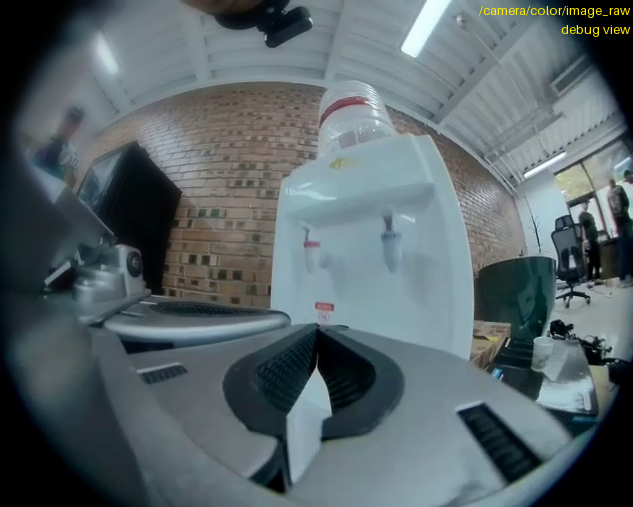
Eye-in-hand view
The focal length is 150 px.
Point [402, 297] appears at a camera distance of 18 cm.
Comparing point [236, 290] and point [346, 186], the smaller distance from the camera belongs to point [346, 186].
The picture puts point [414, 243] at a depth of 18 cm.
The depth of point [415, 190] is 16 cm.
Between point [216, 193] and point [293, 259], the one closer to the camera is point [293, 259].
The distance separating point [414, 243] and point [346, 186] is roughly 13 cm.
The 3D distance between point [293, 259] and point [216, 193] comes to 69 cm.
